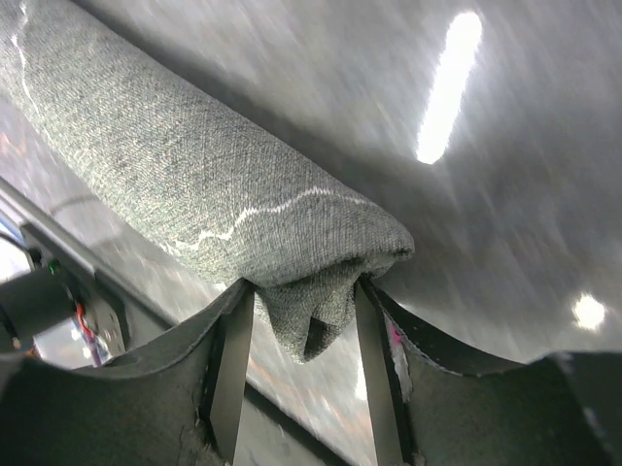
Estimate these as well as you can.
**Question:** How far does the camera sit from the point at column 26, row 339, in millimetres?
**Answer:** 339

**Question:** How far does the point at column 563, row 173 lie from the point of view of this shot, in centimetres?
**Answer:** 10

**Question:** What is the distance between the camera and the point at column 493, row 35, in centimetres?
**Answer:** 9

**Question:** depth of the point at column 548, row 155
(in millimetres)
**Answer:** 97

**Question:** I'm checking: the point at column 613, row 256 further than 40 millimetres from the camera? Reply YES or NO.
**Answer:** YES

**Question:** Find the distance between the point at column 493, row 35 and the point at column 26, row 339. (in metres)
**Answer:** 0.41

